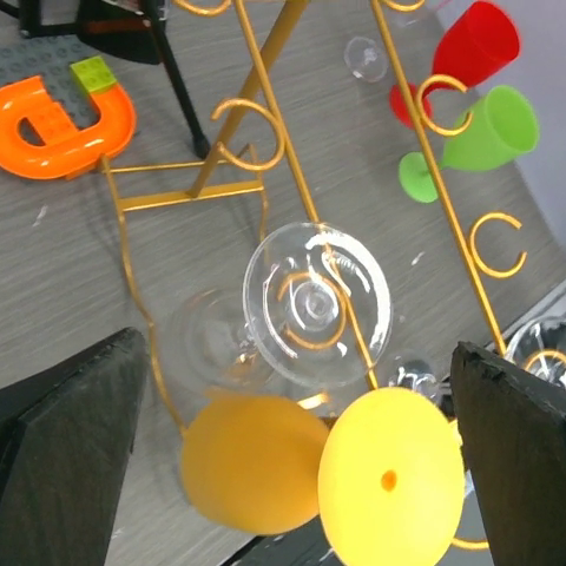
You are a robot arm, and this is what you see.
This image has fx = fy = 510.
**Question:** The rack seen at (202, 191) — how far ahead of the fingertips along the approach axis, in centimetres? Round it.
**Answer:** ~32 centimetres

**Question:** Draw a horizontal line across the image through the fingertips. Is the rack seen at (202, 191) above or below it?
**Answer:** Above

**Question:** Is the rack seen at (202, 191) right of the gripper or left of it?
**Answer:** Left

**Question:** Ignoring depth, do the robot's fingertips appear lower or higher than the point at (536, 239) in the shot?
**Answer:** Lower

